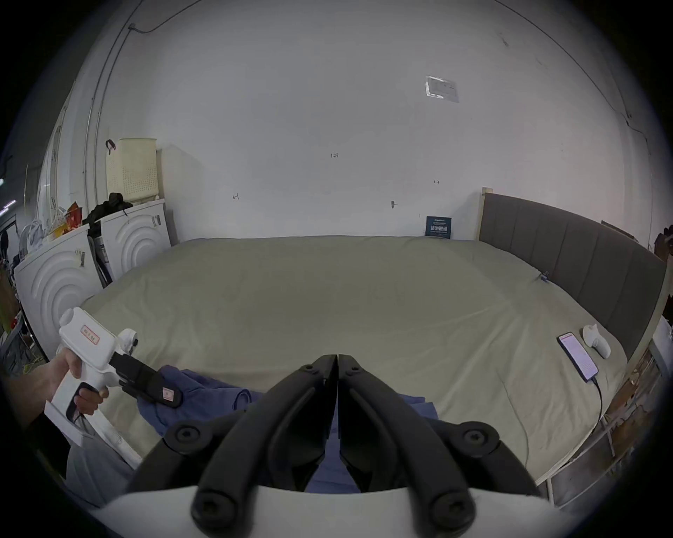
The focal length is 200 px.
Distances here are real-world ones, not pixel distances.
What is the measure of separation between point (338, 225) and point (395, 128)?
0.670m

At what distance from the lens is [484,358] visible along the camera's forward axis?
0.291m

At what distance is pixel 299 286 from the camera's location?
568mm

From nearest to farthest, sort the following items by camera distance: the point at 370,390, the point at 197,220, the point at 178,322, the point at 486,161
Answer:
1. the point at 370,390
2. the point at 178,322
3. the point at 486,161
4. the point at 197,220

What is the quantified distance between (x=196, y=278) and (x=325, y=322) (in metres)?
0.522

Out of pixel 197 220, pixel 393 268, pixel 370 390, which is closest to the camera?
pixel 370 390

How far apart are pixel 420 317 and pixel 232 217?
4.024 feet

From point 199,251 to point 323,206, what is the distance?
0.741 metres

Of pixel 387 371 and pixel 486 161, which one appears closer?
pixel 387 371

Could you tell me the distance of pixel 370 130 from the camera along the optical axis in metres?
0.925

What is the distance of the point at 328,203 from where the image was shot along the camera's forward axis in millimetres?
1110

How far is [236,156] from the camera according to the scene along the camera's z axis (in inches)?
39.60

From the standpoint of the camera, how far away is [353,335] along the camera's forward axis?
386 mm

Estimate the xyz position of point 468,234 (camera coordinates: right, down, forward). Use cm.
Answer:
(86.9, -23.2, 112.1)

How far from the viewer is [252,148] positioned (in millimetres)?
987

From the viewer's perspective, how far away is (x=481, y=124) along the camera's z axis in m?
0.818

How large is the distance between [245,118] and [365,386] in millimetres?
1398

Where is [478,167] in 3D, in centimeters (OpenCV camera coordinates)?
(89.7, -64.2, 94.2)

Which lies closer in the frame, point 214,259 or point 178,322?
point 178,322

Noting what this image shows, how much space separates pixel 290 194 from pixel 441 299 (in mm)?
976

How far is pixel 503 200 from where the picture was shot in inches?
30.14

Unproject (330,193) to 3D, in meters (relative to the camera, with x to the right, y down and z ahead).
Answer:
(-0.033, -0.436, 1.085)
